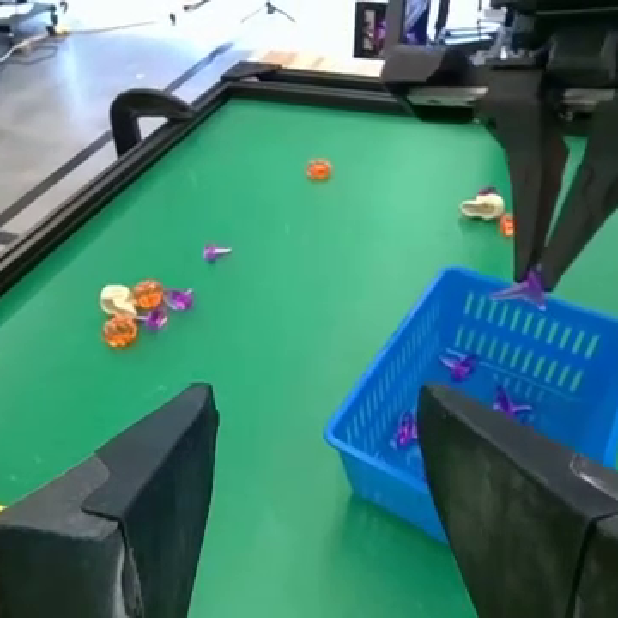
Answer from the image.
1. In normalised coordinates running from -1 at the right edge to +1 at the left edge, is the blue tray at (562, 352)'s horizontal coordinate negative or positive?
A) positive
B) negative
B
2. In a list sorted by increasing x-coordinate, would an object exactly at the image centre come after or before the blue tray at (562, 352)?
A) after
B) before
B
